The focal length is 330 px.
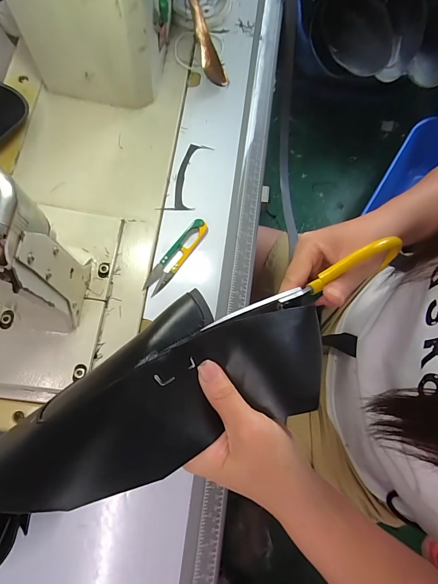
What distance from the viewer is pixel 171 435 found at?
199 millimetres

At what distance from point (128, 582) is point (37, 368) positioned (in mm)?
217

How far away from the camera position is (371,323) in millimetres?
360

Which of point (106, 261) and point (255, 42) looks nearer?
point (106, 261)

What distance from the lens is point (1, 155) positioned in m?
0.391

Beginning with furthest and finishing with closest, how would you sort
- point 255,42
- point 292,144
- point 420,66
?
point 292,144, point 420,66, point 255,42

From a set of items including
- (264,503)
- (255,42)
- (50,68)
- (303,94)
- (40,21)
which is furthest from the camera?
(303,94)

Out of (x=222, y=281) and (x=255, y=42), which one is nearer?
(x=222, y=281)

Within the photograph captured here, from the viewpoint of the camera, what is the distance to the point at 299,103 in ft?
3.941

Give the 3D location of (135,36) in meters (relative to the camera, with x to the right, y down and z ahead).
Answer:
(-0.085, -0.262, 0.341)

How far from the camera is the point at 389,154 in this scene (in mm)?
1270

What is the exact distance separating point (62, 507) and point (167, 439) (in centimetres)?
6.1

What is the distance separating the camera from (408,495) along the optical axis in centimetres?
33.1

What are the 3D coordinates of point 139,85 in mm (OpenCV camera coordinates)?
(-96, -250, 401)

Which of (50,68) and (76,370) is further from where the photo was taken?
(50,68)

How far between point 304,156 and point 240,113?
37.98 inches

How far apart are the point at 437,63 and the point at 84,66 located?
1147 mm

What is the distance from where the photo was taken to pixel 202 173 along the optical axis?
415 mm

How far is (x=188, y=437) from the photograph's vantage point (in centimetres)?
20.3

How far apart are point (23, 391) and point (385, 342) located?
36.9 centimetres

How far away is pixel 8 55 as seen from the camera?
453mm

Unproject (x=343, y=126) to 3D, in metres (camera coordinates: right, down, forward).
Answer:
(0.484, -0.644, 1.288)

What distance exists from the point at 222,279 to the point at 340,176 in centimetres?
109.6
